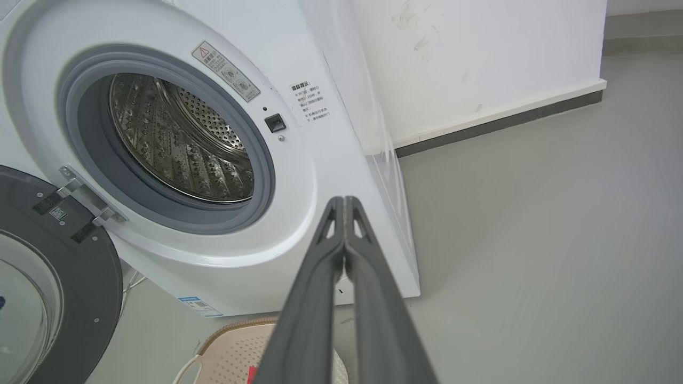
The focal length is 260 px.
camera distance: the spot at (529, 89) less than the spot at (177, 165)?
no
Tell me the distance from the camera to the spot at (633, 176). In centimetres, please.
59.2
From the camera, how far is the spot at (454, 338), in centimetres?
50.1
Order the spot at (548, 301) and the spot at (495, 196) by distance to the camera: which is closest?
spot at (548, 301)
Looking at this photo, what's the depth of the spot at (372, 166), in centimetres?
39.3
